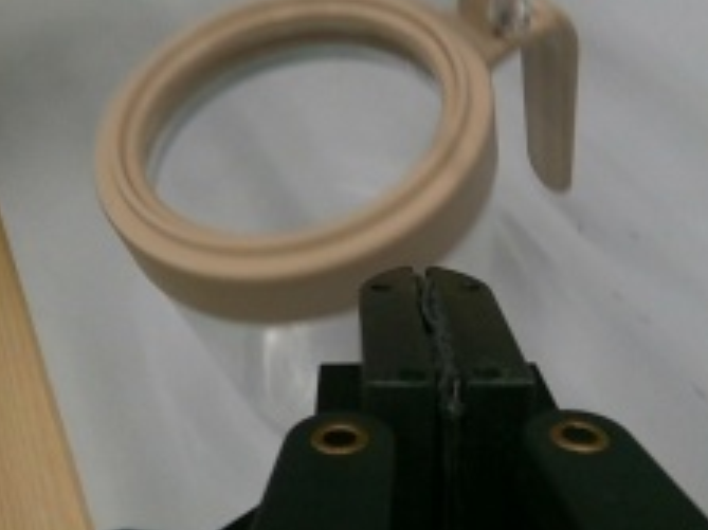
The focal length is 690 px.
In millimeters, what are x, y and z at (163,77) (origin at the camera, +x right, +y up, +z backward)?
(-41, 40, -149)

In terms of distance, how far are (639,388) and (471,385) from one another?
0.432 feet

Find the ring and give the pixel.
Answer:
[293, 268]

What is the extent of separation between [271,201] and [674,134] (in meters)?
0.14

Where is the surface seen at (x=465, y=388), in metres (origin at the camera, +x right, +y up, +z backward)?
(0.012, -0.014, -0.075)

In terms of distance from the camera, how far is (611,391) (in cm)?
18.8

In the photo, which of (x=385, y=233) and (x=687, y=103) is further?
(x=687, y=103)

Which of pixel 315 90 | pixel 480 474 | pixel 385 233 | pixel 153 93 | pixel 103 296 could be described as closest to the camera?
pixel 480 474

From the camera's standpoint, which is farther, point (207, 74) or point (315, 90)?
point (315, 90)

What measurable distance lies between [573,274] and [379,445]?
0.514 ft

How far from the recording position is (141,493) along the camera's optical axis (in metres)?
0.19

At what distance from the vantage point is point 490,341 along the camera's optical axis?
8.4 centimetres

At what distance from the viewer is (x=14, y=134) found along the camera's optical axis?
288mm

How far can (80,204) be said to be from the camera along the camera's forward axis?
260 mm

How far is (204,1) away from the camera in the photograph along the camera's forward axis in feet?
1.05

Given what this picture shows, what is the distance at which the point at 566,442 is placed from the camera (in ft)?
0.22

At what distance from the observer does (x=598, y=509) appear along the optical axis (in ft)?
0.19

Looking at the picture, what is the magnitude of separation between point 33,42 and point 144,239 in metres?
0.24
